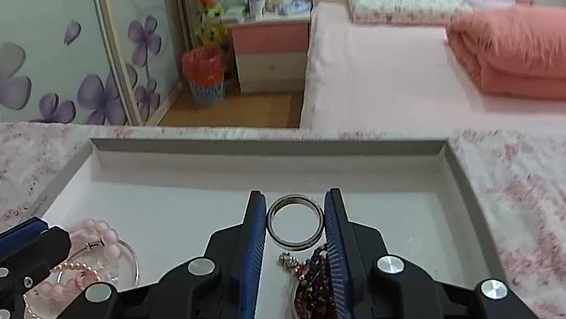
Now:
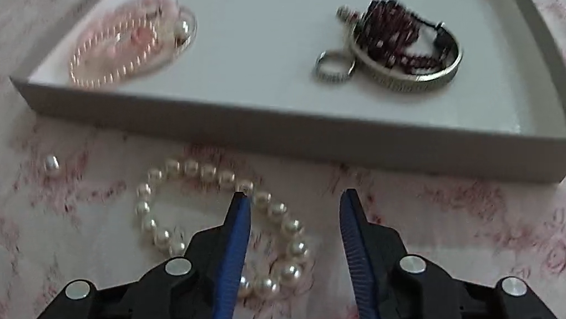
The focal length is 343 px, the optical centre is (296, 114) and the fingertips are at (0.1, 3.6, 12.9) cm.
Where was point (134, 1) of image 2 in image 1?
[77, 225]
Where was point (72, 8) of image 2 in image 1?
[20, 204]
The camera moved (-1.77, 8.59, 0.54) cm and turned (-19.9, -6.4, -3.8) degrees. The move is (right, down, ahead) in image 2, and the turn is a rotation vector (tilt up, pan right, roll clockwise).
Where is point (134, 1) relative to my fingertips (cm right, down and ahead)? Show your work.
Same point in image 1: (77, 225)
Lens distortion: too large to triangulate
Depth ≈ 25.1 cm
Right of the camera ≈ -13.4 cm
Down from the camera ≈ -9.4 cm
Offset = (right, down, depth) - fingertips = (-13.4, -9.4, 25.1) - (0.1, 3.6, 12.9) = (-13.5, -13.0, 12.2) cm
If I closed now, would that point be between the fingertips? no
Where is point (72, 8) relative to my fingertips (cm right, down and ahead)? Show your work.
Same point in image 1: (20, 204)
Lens distortion: too large to triangulate
Depth ≈ 22.4 cm
Right of the camera ≈ -18.1 cm
Down from the camera ≈ -8.6 cm
Offset = (right, down, depth) - fingertips = (-18.1, -8.6, 22.4) - (0.1, 3.6, 12.9) = (-18.2, -12.2, 9.5) cm
If I closed now, would that point be between the fingertips? no
